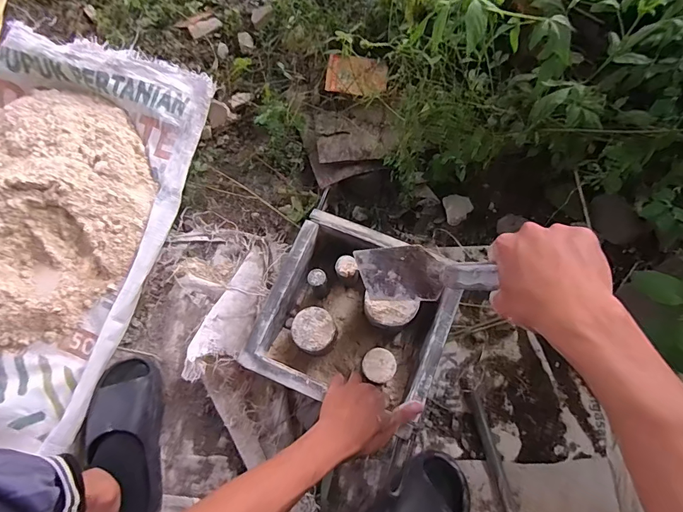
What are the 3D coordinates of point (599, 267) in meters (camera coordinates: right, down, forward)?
(0.185, 0.008, 0.291)

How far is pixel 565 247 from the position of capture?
12.02 inches

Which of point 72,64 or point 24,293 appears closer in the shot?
point 24,293

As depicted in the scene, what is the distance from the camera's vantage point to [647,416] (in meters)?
0.224

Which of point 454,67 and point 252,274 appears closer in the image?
point 454,67

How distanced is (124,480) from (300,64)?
2.557ft

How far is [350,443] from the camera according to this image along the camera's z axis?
1.388ft

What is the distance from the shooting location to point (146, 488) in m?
0.602

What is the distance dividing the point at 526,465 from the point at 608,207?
41.2cm

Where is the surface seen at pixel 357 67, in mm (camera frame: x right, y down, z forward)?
(30, -340, 727)

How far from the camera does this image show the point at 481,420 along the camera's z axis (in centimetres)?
61.6

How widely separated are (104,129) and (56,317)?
1.169 feet

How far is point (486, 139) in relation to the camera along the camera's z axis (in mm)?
622

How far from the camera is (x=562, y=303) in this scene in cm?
27.7

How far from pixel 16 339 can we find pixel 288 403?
0.471 metres

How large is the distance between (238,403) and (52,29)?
90.3 cm

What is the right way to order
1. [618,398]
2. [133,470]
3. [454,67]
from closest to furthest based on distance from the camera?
[618,398] → [454,67] → [133,470]

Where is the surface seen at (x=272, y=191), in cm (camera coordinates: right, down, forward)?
(-12.8, -12.1, 75.8)

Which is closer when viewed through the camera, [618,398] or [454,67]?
[618,398]

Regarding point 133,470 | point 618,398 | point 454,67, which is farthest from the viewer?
point 133,470

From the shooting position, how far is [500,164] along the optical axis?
69.0 centimetres

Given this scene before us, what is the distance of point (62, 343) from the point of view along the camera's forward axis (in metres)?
0.696

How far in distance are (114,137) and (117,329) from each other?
1.209ft
